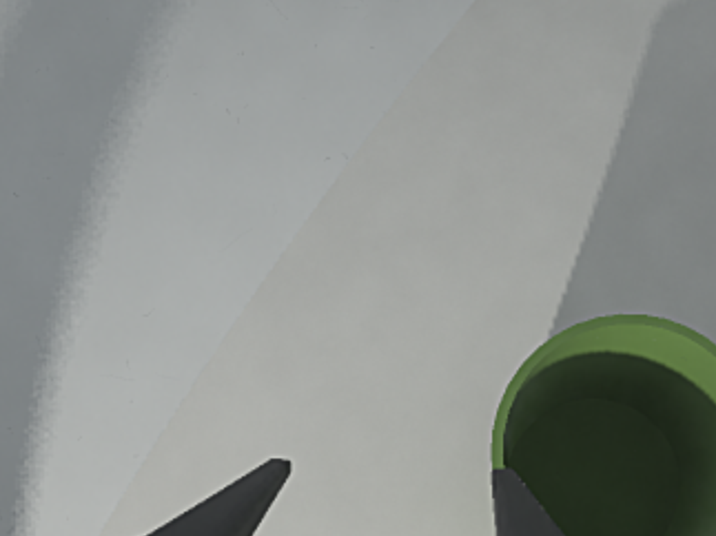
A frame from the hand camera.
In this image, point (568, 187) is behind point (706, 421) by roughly 4.1 in.
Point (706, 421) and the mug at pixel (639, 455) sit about 2.0 in from each other.
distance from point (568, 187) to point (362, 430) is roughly 5.6 in
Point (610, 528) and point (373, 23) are 11.4 in apart.
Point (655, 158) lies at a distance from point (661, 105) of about 1.3 in.
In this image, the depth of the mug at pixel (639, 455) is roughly 9.0 in.
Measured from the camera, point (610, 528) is 8.7 in away.
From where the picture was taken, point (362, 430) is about 10.3 in away.
